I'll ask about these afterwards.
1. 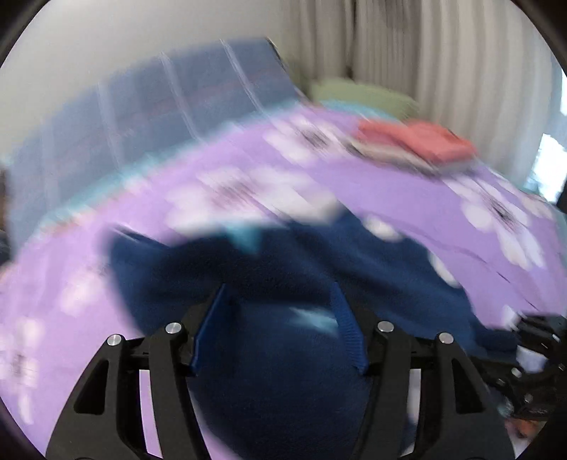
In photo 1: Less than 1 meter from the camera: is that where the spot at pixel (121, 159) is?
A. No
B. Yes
B.
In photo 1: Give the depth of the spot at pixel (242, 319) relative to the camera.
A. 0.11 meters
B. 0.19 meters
A.
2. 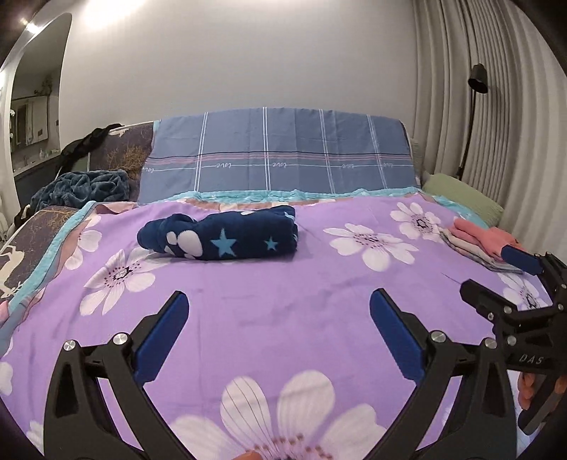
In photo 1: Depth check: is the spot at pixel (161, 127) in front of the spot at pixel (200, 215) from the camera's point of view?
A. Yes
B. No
B.
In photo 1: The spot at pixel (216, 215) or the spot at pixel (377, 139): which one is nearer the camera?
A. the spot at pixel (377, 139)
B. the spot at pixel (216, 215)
B.
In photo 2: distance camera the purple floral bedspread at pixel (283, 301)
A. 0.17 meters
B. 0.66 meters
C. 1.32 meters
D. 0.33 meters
D.
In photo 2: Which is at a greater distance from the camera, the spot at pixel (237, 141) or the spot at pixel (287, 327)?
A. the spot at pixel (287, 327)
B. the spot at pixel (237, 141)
B.
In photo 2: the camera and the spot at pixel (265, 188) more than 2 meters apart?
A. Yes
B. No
B.
